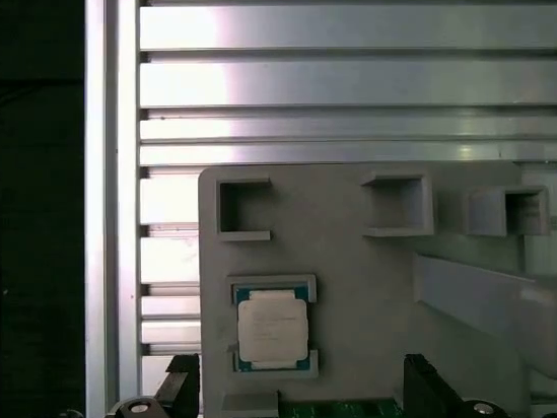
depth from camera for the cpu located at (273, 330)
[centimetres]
25.0 cm.
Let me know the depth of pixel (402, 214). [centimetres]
27.0 cm.
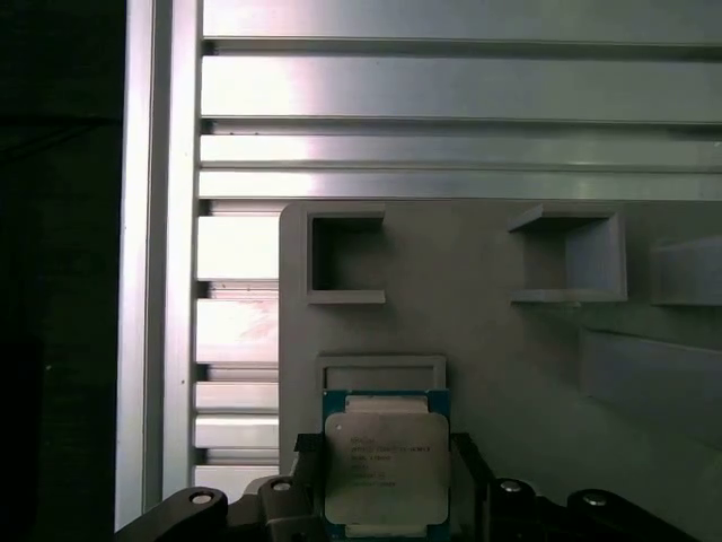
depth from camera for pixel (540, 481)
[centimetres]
20.8 cm.
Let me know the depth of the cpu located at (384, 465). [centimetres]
15.0 cm.
